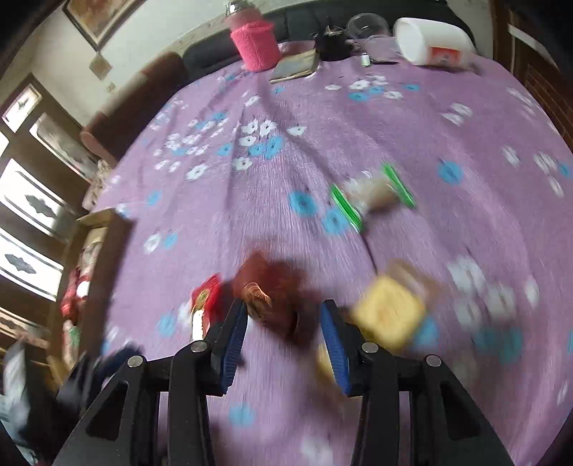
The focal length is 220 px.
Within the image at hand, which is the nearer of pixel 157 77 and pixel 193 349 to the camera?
pixel 193 349

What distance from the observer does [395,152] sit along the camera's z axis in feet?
0.520

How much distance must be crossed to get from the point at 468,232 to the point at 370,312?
94 mm

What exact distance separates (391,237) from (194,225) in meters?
0.177

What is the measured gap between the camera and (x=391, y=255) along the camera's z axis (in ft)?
0.431

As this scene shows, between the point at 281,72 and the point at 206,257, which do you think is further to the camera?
the point at 281,72

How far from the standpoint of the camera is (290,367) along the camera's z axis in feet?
0.414

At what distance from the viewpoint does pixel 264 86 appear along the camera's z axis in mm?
295

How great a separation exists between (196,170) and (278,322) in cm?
20.8

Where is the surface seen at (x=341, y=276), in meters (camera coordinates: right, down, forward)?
(0.038, 0.019, 0.138)

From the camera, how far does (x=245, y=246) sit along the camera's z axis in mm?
174

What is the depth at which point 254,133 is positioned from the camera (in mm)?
225

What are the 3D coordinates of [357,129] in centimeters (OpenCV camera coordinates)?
(7.2, -11.4, 18.3)

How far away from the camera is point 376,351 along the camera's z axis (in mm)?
74

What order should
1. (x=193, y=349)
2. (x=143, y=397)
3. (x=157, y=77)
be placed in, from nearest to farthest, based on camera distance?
1. (x=143, y=397)
2. (x=193, y=349)
3. (x=157, y=77)

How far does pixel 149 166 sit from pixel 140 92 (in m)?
1.328

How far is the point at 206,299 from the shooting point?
0.518ft

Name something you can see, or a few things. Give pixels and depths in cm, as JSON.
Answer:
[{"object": "dark red packet", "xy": [272, 298], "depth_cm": 12.8}, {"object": "yellow packet", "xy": [389, 312], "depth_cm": 11.0}]
